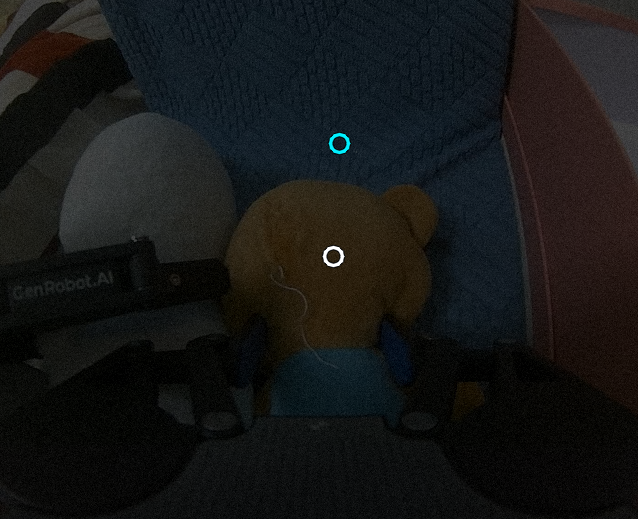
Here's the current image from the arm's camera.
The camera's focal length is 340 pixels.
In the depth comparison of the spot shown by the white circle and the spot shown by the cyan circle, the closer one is the spot shown by the white circle.
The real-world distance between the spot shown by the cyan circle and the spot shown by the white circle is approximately 18.4 centimetres.
